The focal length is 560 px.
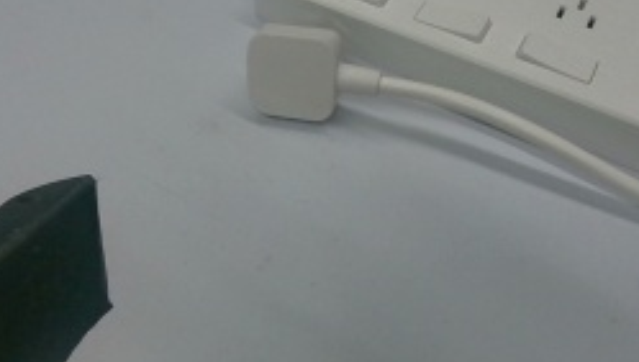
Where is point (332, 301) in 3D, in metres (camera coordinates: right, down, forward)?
(0.004, 0.042, 0.195)

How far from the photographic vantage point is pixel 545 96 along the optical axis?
211mm

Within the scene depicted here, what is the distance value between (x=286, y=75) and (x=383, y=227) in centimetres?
7.0

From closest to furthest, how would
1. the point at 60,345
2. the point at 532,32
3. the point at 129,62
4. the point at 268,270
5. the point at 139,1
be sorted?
the point at 60,345 → the point at 268,270 → the point at 532,32 → the point at 129,62 → the point at 139,1

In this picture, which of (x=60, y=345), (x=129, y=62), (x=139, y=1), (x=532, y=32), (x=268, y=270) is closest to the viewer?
(x=60, y=345)

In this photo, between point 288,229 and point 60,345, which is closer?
point 60,345

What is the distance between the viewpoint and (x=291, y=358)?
18.6cm

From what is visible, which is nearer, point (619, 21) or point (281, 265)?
point (281, 265)

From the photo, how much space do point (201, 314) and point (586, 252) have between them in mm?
138

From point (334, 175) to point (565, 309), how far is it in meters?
0.095

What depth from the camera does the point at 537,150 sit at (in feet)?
0.733

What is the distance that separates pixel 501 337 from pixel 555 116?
87 mm

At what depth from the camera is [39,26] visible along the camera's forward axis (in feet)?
0.893

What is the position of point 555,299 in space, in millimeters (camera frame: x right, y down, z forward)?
(81, 40, 192)

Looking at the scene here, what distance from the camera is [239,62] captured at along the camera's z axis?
0.254m

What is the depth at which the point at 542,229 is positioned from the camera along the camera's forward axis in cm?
20.6

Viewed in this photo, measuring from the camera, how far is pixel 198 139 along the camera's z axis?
23.3 centimetres

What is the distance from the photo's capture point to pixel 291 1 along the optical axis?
246 millimetres

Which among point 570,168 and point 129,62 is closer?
point 570,168

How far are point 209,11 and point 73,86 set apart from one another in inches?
2.90

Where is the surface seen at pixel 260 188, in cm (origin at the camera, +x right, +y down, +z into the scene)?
(-2.3, 0.3, 21.9)

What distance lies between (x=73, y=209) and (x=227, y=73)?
0.590 ft

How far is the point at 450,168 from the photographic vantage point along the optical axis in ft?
0.723
